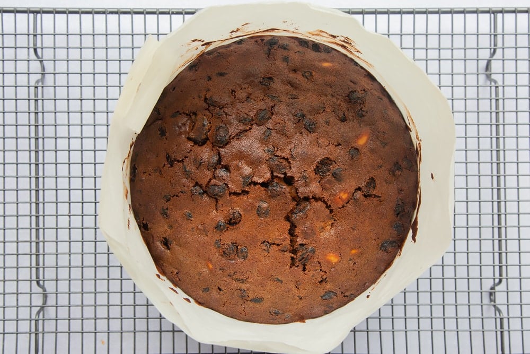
**Find the depth of the spot at 375,94. Report lengths in millimetres.**
409 mm

**I want to know how far the spot at 332,142 is from the browned cake crust seen at 274,180. Report lengths in millimetres.**
48 mm

**Distance of the spot at 298,136 from the lens? Report lengths in millimetres.**
402 mm

**Determine the distance from the spot at 213,270 to the spot at 298,136. Report lengths in millimetres.**
113 mm

**Give the depth of the browned cake crust relative to the camera. Report lengths in millimetres.**
401 mm

